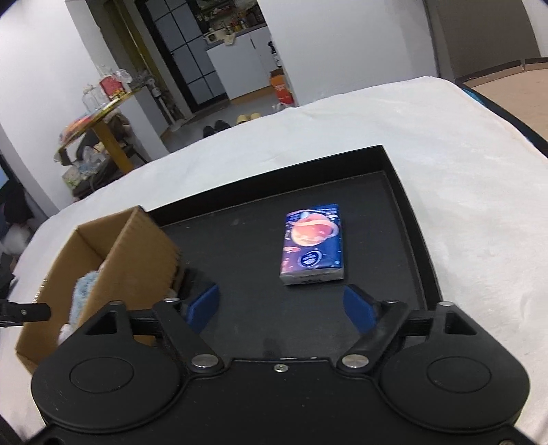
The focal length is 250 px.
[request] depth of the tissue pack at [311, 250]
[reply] About 8.2 inches.
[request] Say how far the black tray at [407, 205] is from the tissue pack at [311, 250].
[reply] approx 3.5 inches
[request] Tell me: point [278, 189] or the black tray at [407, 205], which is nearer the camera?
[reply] Pretty sure it's the black tray at [407, 205].
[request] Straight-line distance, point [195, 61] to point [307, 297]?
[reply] Roughly 127.1 inches in a straight line.
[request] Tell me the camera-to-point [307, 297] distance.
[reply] The depth is 8.0 inches.
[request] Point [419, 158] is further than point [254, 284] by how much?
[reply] Roughly 1.5 inches farther from the camera.
